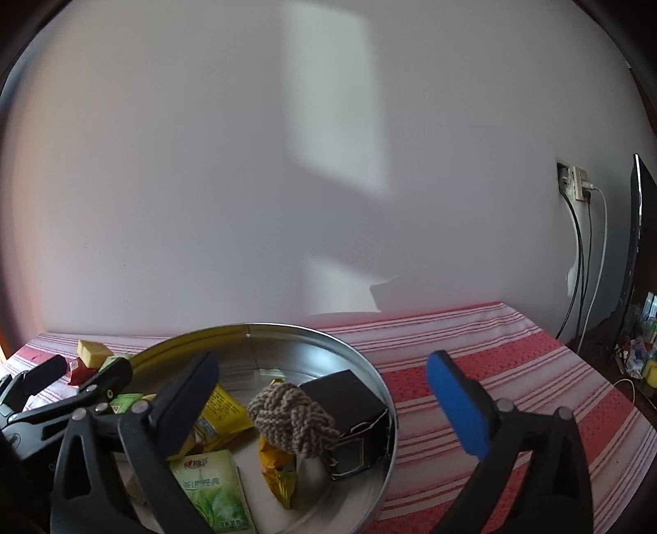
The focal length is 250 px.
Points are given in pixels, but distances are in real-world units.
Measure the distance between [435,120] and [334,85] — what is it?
0.158 meters

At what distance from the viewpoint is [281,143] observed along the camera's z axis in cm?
30.3

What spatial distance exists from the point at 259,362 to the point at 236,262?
15.1cm

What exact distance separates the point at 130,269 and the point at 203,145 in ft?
0.795

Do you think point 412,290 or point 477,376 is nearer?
point 477,376

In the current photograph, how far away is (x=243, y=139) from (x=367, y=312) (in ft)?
1.037

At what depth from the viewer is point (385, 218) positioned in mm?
343

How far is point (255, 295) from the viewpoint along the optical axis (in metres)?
0.370

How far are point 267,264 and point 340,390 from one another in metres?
0.233

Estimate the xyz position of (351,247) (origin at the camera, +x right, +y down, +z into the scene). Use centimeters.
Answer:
(4.3, -4.6, 35.4)

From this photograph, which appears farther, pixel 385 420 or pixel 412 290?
pixel 412 290

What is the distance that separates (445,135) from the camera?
0.996 feet

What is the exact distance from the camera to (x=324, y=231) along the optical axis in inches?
13.59

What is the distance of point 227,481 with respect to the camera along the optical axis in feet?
0.375

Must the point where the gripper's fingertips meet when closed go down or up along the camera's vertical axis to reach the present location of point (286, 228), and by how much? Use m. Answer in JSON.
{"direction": "up", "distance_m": 0.107}

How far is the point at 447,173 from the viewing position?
323 millimetres

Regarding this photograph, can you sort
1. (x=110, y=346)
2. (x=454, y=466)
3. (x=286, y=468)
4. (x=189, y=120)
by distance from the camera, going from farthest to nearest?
(x=110, y=346)
(x=189, y=120)
(x=454, y=466)
(x=286, y=468)

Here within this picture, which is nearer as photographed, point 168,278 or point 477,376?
point 477,376

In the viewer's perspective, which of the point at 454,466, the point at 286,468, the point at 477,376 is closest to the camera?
the point at 286,468

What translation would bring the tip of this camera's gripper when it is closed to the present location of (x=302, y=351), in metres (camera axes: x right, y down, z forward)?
(-0.021, 0.038, 0.126)

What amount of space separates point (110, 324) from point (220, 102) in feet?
1.512

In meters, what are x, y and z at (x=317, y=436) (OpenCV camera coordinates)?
(-0.002, 0.076, 0.106)

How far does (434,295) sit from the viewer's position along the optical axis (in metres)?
0.386

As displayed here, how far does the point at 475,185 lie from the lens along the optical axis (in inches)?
12.98

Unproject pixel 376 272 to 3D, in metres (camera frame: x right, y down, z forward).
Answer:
(0.082, -0.012, 0.368)

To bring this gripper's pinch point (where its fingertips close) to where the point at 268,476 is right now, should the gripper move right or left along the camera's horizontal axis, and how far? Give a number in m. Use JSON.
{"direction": "left", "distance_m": 0.031}

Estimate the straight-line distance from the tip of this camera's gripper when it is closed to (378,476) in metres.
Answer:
0.109
